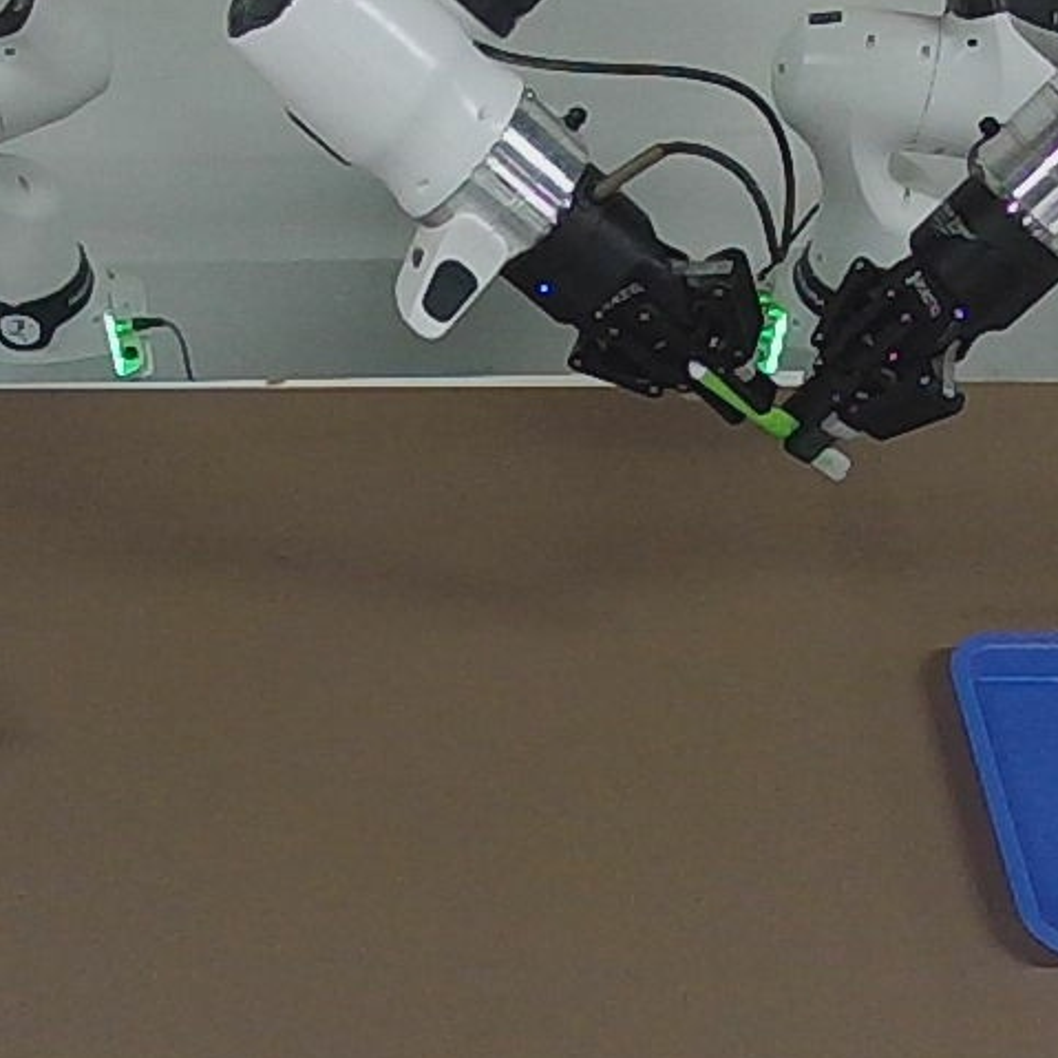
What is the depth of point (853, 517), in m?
1.16
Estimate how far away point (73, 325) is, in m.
1.31
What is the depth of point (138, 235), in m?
1.86
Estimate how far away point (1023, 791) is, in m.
0.99
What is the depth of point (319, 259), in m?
1.90
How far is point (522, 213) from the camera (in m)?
0.68
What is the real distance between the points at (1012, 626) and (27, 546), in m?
0.80
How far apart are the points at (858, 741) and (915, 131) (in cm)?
53.1
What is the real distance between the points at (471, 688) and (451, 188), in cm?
46.2
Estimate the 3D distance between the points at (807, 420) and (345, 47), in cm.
33.7
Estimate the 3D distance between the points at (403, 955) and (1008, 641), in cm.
52.8
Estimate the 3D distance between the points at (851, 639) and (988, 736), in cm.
13.2
